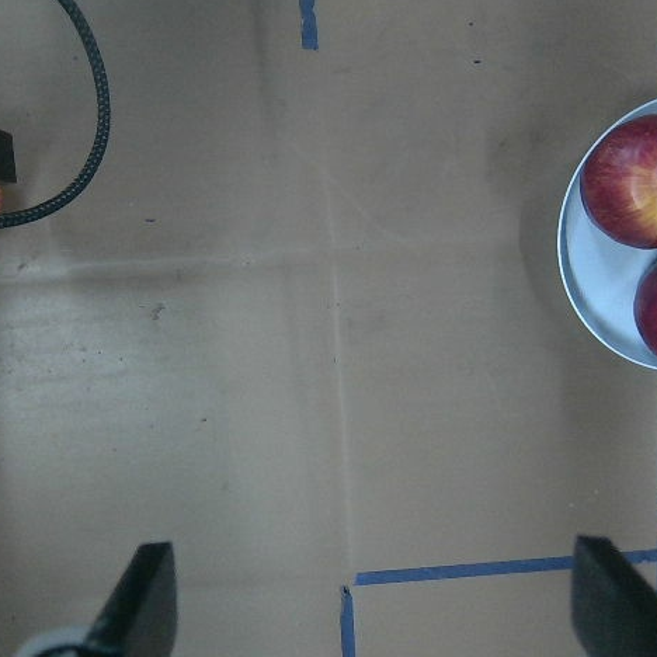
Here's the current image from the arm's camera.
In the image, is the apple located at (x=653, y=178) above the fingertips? Yes.
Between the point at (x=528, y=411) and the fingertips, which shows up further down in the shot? The fingertips.
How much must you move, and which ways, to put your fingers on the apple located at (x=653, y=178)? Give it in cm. 17.6 centimetres to the right / 11.9 centimetres up / 22.1 centimetres forward.
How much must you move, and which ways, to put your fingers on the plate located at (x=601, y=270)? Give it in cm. 17.7 centimetres to the right / 6.6 centimetres up / 28.8 centimetres forward.
